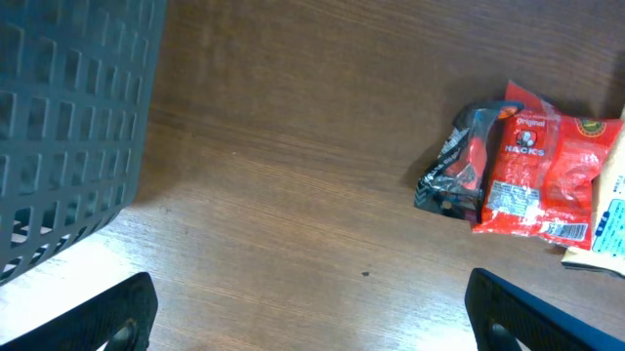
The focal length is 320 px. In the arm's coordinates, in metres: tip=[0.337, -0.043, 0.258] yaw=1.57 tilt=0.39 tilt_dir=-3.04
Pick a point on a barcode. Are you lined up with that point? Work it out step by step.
Barcode: pixel (571, 232)
Where the gripper would land: (322, 190)
Gap right in the picture ≈ 0.257 m
Gap up in the picture ≈ -0.036 m
Picture right, in the arm's axes = (cos(yaw), sin(yaw)) = (cos(1.57), sin(1.57)) = (0.001, 1.000)
Picture up, in the arm's axes = (-sin(yaw), cos(yaw)) = (-1.000, 0.001)
Move = gap right × picture right + gap up × picture up = 0.257 × (0.001, 1.000) + (-0.036) × (-1.000, 0.001) = (0.036, 0.257) m
Goal = tip + move = (0.337, -0.043) + (0.036, 0.257) = (0.373, 0.214) m
Distance to move = √(0.036² + 0.257²) = 0.260 m
Lined up (within 0.02 m)? 0.260 ≥ 0.02, so no
